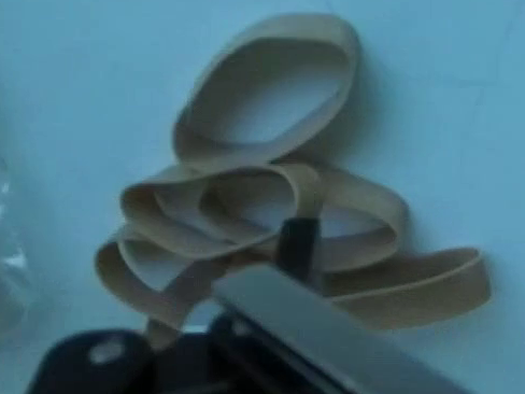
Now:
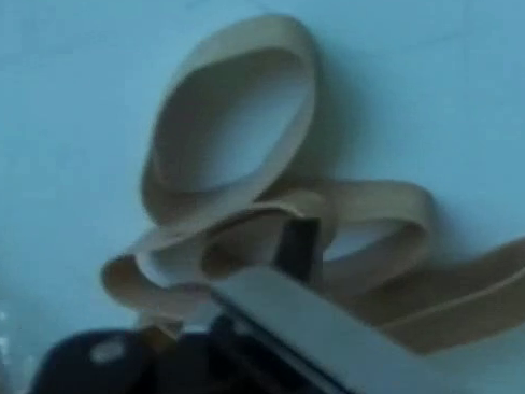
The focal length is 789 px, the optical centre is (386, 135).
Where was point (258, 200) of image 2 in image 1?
[267, 163]
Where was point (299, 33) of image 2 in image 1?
[352, 39]
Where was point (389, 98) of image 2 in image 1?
[404, 116]
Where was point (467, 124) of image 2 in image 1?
[459, 159]
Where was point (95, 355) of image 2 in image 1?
on the gripper
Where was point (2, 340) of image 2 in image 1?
out of view
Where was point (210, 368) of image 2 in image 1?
on the gripper
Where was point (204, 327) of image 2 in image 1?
on the gripper
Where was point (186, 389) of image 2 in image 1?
on the gripper
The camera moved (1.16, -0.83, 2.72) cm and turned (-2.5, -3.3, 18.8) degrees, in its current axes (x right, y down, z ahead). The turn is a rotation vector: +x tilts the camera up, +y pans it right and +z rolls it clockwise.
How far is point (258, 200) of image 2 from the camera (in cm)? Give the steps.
Match in image 1: (267, 163)
Lens distortion: small
Corrected for the turn = (267, 163) rotated by (2.5, 3.3, -18.8) degrees = (322, 158)
Shift in x = 322 - 258 = 64 px
Pixels from centre = 322 - 386 = -64 px
Depth = (focal length * move right - pixels from centre * move ahead) / shift = (789 * 1.16 - (-64) * 2.72) / 64 = (915.24 - (-174.08)) / 64 = 1089.32 / 64 = 17.0 cm
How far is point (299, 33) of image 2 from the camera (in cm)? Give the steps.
Match in image 1: (352, 39)
Lens distortion: small
Corrected for the turn = (352, 39) rotated by (2.5, 3.3, -18.8) degrees = (362, 13)
Shift in x = 362 - 299 = 63 px
Pixels from centre = 362 - 386 = -24 px
Depth = (focal length * move right - pixels from centre * move ahead) / shift = (789 * 1.16 - (-24) * 2.72) / 63 = (915.24 - (-65.28)) / 63 = 980.52 / 63 = 15.6 cm
